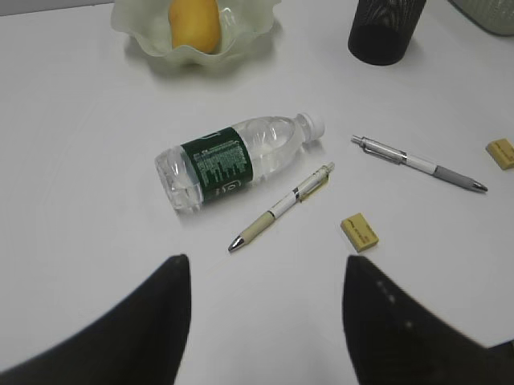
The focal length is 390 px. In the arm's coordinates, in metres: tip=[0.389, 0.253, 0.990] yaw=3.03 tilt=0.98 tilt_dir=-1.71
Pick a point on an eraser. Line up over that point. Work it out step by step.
Eraser: at (360, 233)
Where the gripper would land: below the picture
Offset right in the picture ≈ 0.103 m
Offset up in the picture ≈ 0.131 m
Picture right, in the arm's axes = (cos(yaw), sin(yaw)) = (cos(3.03), sin(3.03)) = (-0.994, 0.111)
Picture up, in the arm's axes = (-sin(yaw), cos(yaw)) = (-0.111, -0.994)
Move = offset right × picture right + offset up × picture up = 0.103 × (-0.994, 0.111) + 0.131 × (-0.111, -0.994) = (-0.117, -0.119) m
New position = tip + move = (0.389, 0.253) + (-0.117, -0.119) = (0.272, 0.134) m
Distance to move = √((-0.117)² + (-0.119)²) = 0.167 m
Lined up to begin with (within 0.02 m)? 0.167 ≥ 0.02, so no
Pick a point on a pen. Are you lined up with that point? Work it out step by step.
Pen: at (281, 207)
Where the gripper would land: below the picture
Offset right in the picture ≈ 0.030 m
Offset up in the picture ≈ 0.158 m
Picture right, in the arm's axes = (cos(yaw), sin(yaw)) = (cos(3.03), sin(3.03)) = (-0.994, 0.111)
Picture up, in the arm's axes = (-sin(yaw), cos(yaw)) = (-0.111, -0.994)
Move = offset right × picture right + offset up × picture up = 0.030 × (-0.994, 0.111) + 0.158 × (-0.111, -0.994) = (-0.047, -0.154) m
New position = tip + move = (0.389, 0.253) + (-0.047, -0.154) = (0.342, 0.099) m
Distance to move = √((-0.047)² + (-0.154)²) = 0.161 m
Lined up (within 0.02 m)? 0.161 ≥ 0.02, so no
